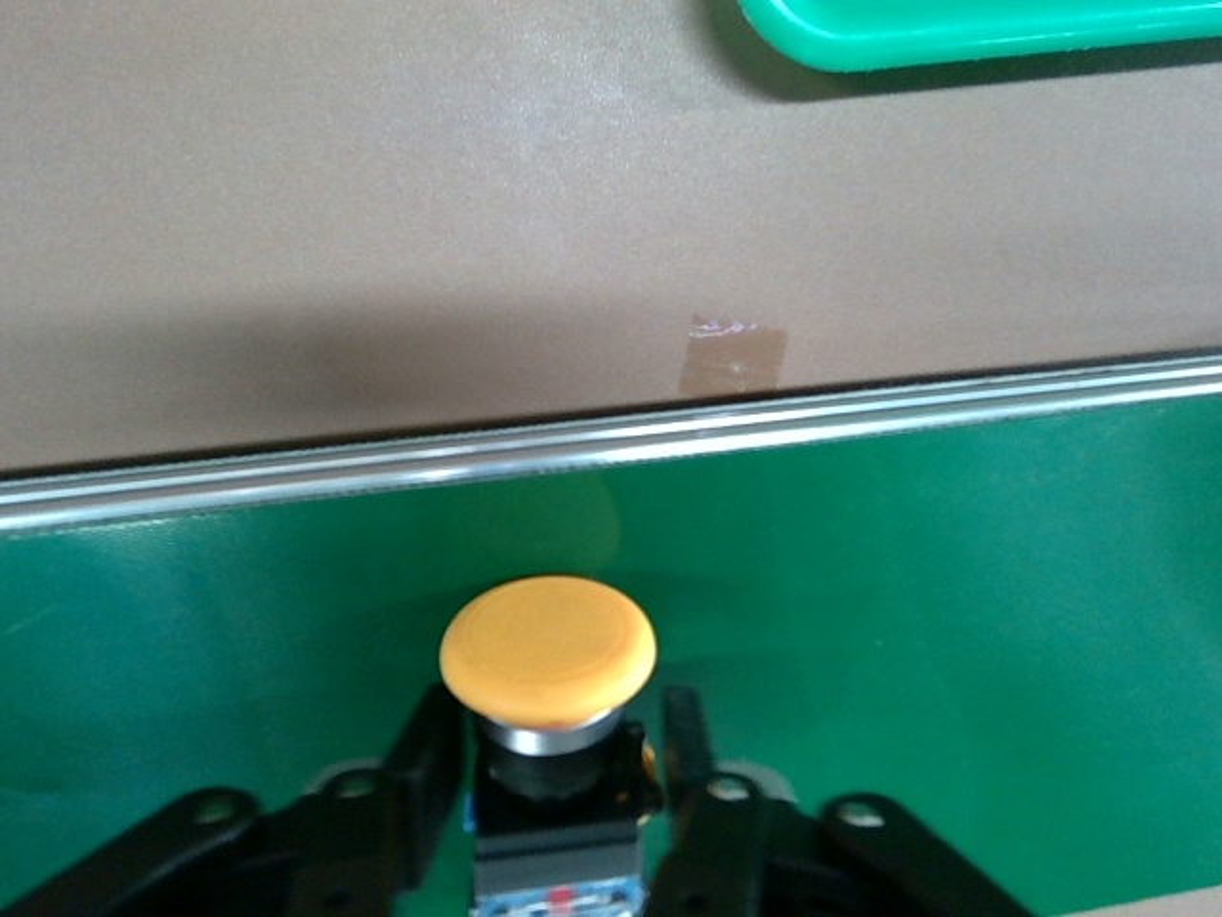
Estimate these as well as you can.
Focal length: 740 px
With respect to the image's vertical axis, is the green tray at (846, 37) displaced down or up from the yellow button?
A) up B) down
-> A) up
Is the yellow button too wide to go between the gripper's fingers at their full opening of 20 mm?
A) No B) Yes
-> B) Yes
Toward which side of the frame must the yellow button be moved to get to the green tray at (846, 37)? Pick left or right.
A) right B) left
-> A) right
